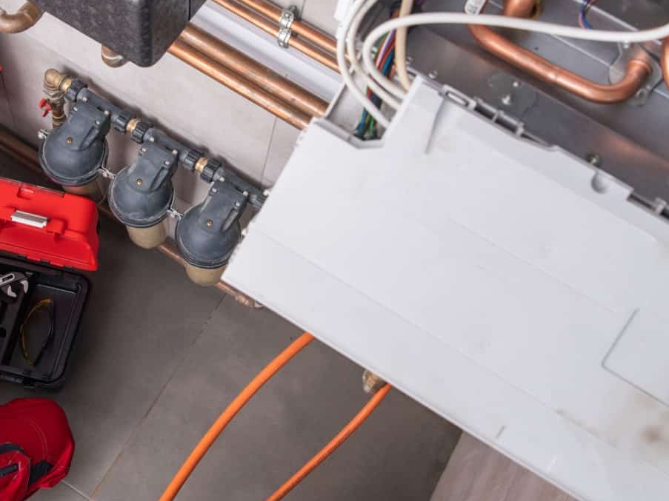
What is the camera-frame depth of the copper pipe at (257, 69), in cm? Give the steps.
Opposite edges: (181, 33), (325, 109)
Real size parallel to the image plane ≈ 22.5 cm
Size in pixels = √((325 − 181)² + (109 − 33)²) = 163 px
Focal length ≈ 890 px
Depth = focal length × real size / size in pixels = 890 × 22.5 / 163 = 122.9 cm
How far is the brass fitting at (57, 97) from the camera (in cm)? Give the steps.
Opposite edges: (57, 69), (53, 127)
Real size parallel to the image plane ≈ 9.9 cm
Size in pixels = √((57 − 53)² + (127 − 69)²) = 58 px
Depth = focal length × real size / size in pixels = 890 × 9.9 / 58 = 151.9 cm
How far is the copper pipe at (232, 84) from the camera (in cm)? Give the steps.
Opposite edges: (172, 44), (308, 123)
Real size parallel to the image plane ≈ 21.9 cm
Size in pixels = √((308 − 172)² + (123 − 44)²) = 157 px
Depth = focal length × real size / size in pixels = 890 × 21.9 / 157 = 124.1 cm
